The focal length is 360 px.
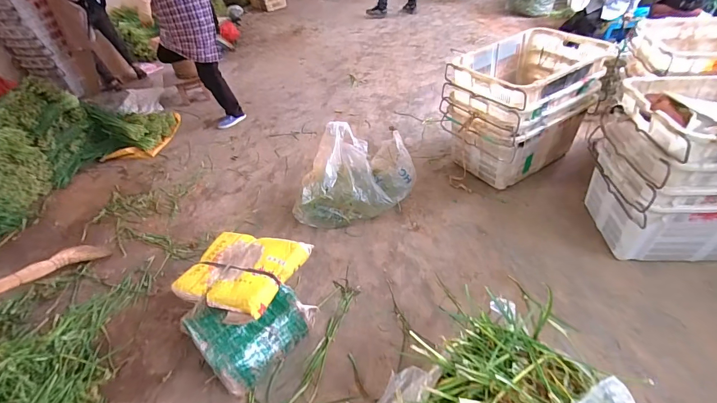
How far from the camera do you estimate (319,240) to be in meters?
1.761

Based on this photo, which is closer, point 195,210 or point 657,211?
point 657,211

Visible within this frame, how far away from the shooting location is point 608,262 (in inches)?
59.16

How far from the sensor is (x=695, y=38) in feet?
5.660

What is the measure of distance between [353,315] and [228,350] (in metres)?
0.497

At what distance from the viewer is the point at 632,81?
141.4 centimetres

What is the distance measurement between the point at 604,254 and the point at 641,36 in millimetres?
1087

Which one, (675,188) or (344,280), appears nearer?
(675,188)

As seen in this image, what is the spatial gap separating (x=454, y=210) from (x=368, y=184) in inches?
18.21

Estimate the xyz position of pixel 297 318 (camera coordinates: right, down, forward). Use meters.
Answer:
(-0.220, 0.424, 1.306)

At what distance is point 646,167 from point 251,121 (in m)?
2.441

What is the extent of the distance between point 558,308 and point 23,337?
2.171 m

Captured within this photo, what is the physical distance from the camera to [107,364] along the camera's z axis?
54.50 inches

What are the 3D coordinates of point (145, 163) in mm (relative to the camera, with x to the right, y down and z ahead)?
(-1495, -268, 2527)

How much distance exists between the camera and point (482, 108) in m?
1.721

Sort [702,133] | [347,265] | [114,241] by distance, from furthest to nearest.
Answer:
[114,241], [347,265], [702,133]

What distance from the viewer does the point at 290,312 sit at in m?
1.289

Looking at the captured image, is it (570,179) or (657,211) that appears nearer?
(657,211)

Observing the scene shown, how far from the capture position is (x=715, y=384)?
1.159m

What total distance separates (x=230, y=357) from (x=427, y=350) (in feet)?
2.141

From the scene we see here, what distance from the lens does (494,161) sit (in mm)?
1856

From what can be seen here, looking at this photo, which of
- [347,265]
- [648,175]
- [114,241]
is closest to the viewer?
[648,175]

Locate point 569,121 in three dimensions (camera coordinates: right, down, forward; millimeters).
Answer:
(1091, -414, 1859)
